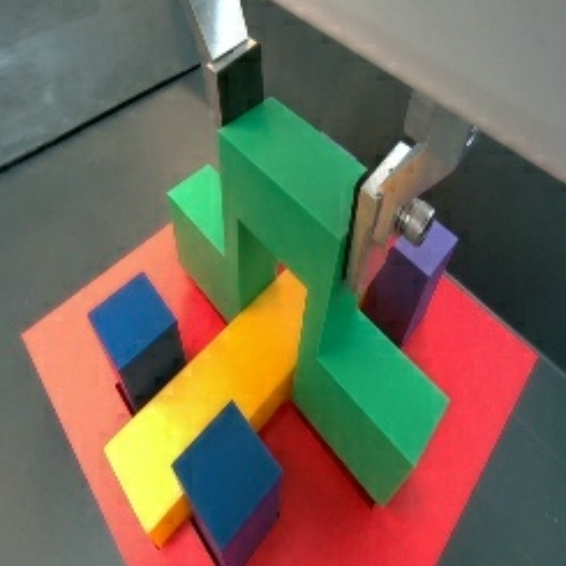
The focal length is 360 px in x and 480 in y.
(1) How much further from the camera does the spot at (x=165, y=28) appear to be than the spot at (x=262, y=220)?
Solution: 30.5 centimeters.
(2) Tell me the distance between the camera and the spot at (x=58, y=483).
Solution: 23.0 centimeters.
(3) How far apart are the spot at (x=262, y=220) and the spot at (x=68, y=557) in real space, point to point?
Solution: 19.6 centimeters.
